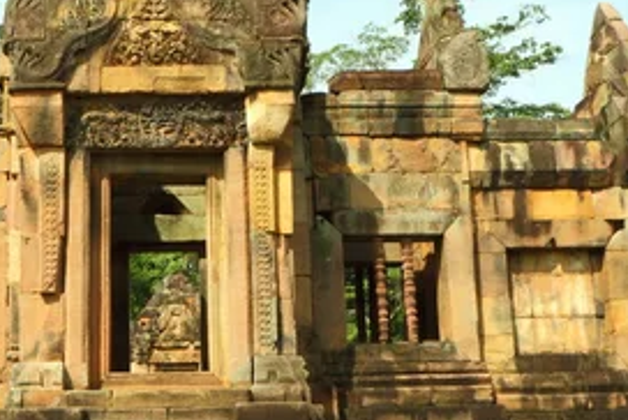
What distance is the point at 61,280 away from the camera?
35.1ft

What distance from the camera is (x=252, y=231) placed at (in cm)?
1097

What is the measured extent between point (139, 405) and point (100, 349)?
88cm

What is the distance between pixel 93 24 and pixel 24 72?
2.77 ft

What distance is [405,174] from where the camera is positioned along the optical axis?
13.2 metres

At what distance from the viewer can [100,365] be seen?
10884 mm

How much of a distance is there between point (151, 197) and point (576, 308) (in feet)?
19.5

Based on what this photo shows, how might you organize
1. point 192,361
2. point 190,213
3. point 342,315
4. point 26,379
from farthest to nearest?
point 192,361
point 190,213
point 342,315
point 26,379

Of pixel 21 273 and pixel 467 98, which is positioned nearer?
pixel 21 273

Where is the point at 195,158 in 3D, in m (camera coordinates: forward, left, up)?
(11.49, 1.24, 0.54)

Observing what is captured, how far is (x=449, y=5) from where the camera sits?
46.2 feet

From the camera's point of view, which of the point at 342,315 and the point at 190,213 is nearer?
the point at 342,315

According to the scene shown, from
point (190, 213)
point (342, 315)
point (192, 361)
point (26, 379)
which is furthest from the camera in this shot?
point (192, 361)

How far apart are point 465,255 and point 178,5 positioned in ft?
14.7

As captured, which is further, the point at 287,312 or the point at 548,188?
the point at 548,188

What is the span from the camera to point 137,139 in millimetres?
11109

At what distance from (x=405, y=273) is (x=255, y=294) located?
324 centimetres

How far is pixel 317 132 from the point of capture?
12987 millimetres

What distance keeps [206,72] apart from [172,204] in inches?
201

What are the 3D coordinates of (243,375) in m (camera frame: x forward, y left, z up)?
(10.59, 0.68, -1.59)

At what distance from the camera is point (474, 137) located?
13358mm

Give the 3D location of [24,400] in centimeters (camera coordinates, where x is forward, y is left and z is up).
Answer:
(1028, 275, -181)

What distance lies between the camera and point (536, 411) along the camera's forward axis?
1287 centimetres
